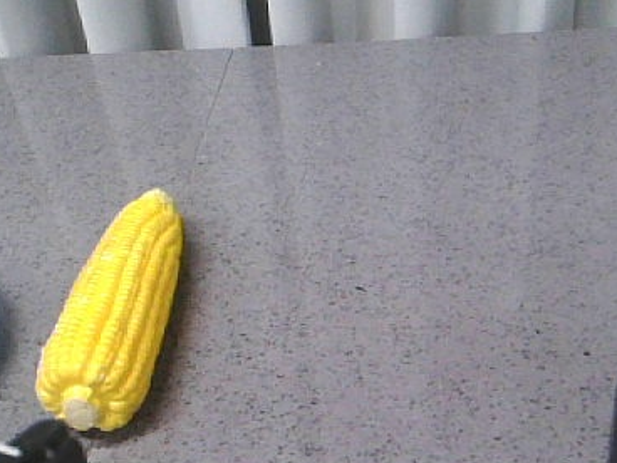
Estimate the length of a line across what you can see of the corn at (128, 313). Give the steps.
Physical size ≈ 4.9 cm
Edge pixels: (72, 287), (163, 330)
Size in pixels = √((163 - 72)² + (330 - 287)²) = 101 px
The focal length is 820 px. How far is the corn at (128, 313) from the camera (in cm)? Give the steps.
Depth = focal length · physical size / size in pixels = 820 · 4.9 / 101 = 39.8 cm
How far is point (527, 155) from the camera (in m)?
0.573
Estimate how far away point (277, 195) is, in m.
0.553
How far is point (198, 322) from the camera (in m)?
0.450
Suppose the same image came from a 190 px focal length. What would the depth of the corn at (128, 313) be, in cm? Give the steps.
Depth = focal length · physical size / size in pixels = 190 · 4.9 / 101 = 9.2 cm
